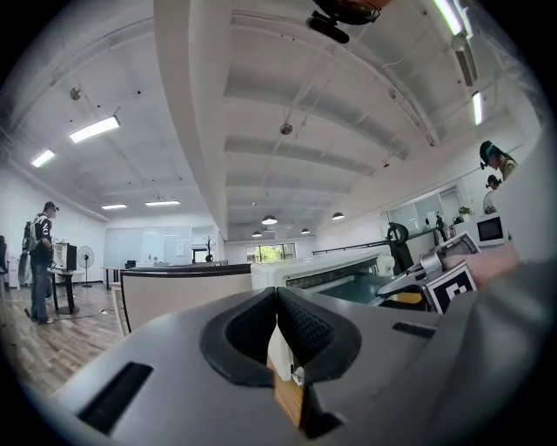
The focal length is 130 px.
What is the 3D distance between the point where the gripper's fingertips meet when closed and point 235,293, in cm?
42.1

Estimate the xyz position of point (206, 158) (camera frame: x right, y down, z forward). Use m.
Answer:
(-0.849, -0.829, 1.443)

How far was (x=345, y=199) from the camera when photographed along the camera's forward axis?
18.233ft

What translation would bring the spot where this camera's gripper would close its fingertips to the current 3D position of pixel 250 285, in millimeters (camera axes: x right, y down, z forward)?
(-100, 179, 357)

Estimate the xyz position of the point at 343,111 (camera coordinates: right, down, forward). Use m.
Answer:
(1.442, -2.371, 2.060)

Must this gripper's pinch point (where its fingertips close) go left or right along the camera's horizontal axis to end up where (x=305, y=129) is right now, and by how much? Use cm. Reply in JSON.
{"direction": "right", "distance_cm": 69.8}

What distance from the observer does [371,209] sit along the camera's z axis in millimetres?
4672

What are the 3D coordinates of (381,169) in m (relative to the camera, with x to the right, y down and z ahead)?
(4.199, -2.146, 4.096)

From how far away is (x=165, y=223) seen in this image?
4.020 metres

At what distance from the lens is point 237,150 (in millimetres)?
2934

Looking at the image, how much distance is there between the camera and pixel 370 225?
4.943 metres

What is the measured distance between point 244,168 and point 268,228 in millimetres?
3037

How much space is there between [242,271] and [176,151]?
3.686m

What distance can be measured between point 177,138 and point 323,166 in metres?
4.216

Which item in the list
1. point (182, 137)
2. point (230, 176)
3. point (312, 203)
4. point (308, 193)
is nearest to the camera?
point (182, 137)

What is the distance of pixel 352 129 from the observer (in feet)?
7.771

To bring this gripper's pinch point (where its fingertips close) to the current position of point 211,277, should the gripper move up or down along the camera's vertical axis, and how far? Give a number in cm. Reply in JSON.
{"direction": "down", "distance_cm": 14.4}

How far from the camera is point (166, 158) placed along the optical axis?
8.740 ft

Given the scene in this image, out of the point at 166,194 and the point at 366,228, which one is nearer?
the point at 166,194

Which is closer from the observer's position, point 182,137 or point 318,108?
point 182,137

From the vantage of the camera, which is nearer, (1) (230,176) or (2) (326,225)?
(1) (230,176)

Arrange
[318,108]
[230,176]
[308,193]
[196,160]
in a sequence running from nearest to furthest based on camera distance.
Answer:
1. [196,160]
2. [318,108]
3. [230,176]
4. [308,193]

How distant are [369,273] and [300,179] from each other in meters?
4.704

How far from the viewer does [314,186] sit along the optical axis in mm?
4994

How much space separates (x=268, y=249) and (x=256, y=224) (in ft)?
4.220

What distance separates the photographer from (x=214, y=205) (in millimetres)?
2596

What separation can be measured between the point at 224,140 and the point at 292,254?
511.7cm
